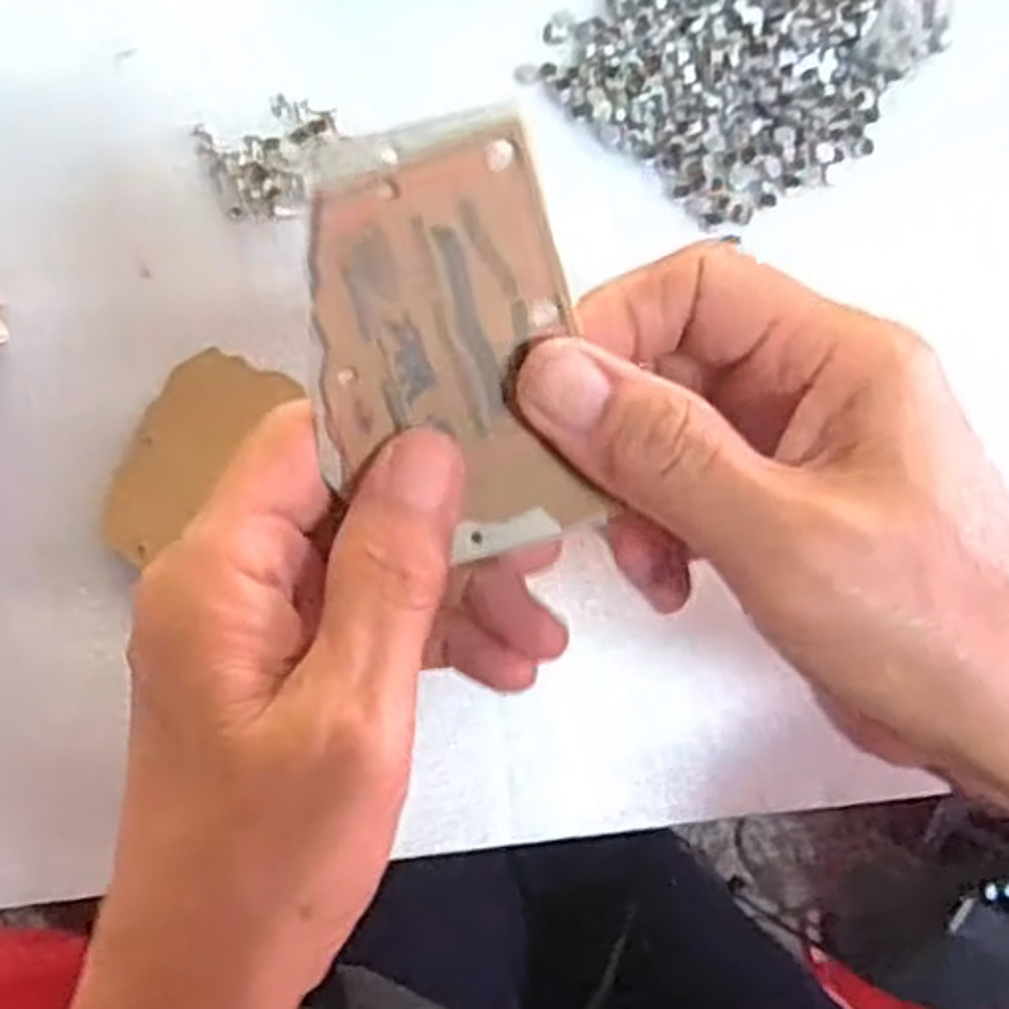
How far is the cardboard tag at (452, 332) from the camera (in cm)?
22.6
